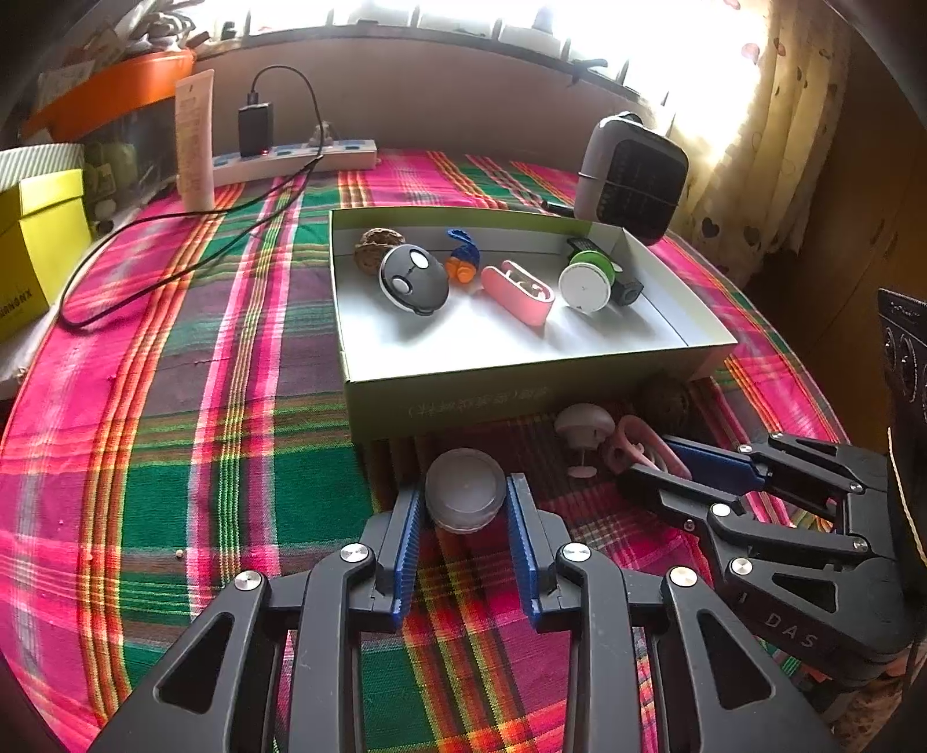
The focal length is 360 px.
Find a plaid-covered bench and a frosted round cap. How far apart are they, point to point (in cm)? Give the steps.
Plaid-covered bench: at (174, 463), depth ≈ 11.0 cm
Frosted round cap: at (466, 490), depth ≈ 11.2 cm
Offset across the image ≈ 12.0 cm
Depth offset = 11.2 − 11.0 = 0.2 cm
Straight-line distance = √(offset across the image² + depth offset²) = √(12.0² + 0.2²) = 12.0 cm
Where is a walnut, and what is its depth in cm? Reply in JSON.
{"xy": [378, 244], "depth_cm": 18.5}
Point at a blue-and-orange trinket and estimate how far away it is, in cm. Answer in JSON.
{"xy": [462, 262], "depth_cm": 20.9}
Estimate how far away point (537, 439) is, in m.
0.154
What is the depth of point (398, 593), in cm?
7.1
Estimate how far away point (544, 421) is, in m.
0.160
